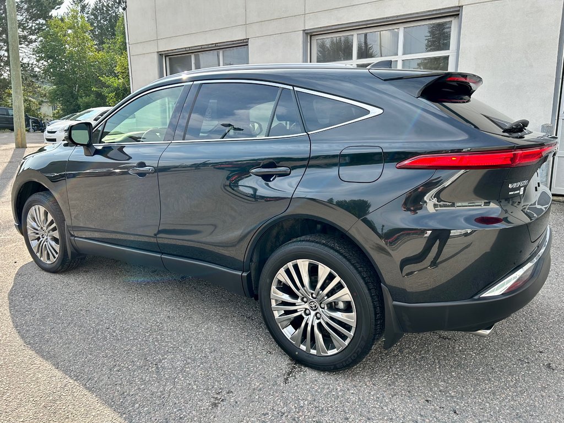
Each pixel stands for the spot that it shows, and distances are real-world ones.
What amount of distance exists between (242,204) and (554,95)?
638 centimetres

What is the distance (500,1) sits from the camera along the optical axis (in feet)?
22.4

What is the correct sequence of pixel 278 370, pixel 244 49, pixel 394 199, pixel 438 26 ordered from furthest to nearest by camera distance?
pixel 244 49 → pixel 438 26 → pixel 278 370 → pixel 394 199

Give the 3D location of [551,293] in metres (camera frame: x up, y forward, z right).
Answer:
(-0.67, 3.45, 2.21)

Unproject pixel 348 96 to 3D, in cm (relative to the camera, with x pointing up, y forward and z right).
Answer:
(64, 232, 37)

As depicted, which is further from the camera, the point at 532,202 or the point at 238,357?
the point at 238,357

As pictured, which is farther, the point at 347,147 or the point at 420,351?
the point at 420,351

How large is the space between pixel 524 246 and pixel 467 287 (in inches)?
14.6

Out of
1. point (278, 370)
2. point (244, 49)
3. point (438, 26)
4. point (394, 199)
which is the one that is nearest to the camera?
point (394, 199)

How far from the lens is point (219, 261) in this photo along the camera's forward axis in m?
2.79

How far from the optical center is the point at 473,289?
2025mm

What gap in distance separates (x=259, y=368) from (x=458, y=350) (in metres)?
1.27

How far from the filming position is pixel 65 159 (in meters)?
3.67

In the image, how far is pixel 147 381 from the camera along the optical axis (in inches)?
94.0

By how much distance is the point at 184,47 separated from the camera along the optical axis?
10.9 m

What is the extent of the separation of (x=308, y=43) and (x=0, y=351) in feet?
26.4

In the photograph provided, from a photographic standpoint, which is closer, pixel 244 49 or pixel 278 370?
pixel 278 370

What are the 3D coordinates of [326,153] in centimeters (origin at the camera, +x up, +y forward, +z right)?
(31, 228, 24)

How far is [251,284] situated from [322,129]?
109cm

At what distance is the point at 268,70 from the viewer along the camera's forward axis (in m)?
2.72

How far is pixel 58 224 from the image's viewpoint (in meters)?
3.78

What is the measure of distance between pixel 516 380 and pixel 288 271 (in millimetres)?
1403

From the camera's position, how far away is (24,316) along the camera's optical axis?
3193mm
